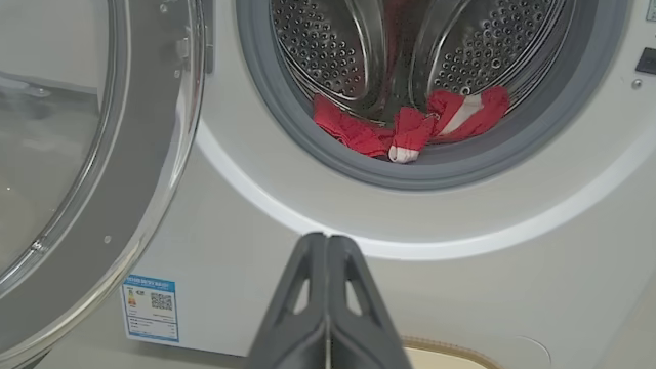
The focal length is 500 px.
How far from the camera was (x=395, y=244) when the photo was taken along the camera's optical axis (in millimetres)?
527

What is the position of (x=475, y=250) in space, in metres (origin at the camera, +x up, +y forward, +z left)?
(-0.069, 0.508, -0.149)

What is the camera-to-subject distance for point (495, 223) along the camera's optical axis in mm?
503

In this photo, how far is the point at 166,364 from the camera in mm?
633

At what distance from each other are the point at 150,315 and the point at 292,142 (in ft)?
0.942

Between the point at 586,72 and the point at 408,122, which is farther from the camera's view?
the point at 408,122

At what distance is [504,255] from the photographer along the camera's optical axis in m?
0.502

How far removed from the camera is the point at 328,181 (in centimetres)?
50.0

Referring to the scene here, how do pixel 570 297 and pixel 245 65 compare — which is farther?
pixel 570 297

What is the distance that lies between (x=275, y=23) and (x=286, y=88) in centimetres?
6.4

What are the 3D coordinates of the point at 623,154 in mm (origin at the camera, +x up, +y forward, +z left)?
(26, 447, -268)

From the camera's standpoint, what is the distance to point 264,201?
508 mm

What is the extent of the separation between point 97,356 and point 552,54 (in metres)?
0.617

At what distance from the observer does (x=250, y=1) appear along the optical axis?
413 millimetres

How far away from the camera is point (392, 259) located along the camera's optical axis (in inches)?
20.46

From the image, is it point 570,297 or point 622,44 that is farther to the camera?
point 570,297

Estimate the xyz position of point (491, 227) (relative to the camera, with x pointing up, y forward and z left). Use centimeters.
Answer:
(-4.5, 50.5, -16.5)

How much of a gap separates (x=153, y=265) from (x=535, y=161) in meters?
0.411

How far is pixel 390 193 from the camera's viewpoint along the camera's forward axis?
1.642 feet

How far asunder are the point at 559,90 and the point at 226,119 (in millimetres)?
302

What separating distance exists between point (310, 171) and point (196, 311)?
227 millimetres
